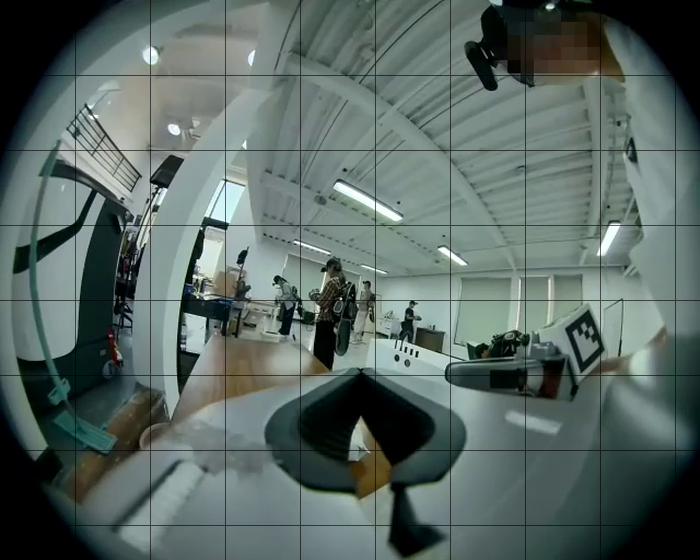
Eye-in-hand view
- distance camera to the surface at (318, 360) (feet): 2.9
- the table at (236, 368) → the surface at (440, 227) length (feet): 11.5
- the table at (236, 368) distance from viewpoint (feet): 1.8
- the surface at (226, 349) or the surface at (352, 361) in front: surface at (226, 349)
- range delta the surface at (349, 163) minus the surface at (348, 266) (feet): -10.3
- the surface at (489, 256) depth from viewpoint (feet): 11.1
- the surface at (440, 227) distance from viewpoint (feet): 9.6
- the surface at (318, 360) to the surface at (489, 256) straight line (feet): 14.7
